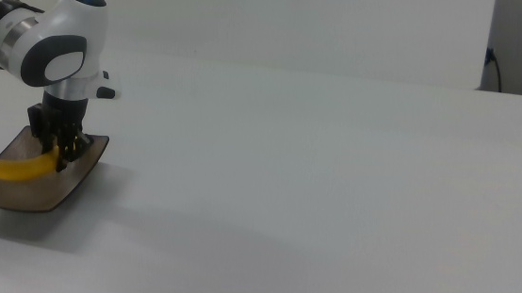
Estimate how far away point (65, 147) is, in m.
1.03
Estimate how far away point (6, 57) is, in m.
0.83
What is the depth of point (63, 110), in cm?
96.8
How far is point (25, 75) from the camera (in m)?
0.83
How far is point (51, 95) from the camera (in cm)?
96.5
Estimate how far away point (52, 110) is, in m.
0.97
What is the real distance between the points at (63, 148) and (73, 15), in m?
0.28
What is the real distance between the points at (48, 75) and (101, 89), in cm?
13.6
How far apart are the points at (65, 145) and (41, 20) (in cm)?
27.8
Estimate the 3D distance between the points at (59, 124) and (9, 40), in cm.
23.4
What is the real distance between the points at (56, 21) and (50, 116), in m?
0.20
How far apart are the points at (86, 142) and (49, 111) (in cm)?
8.5
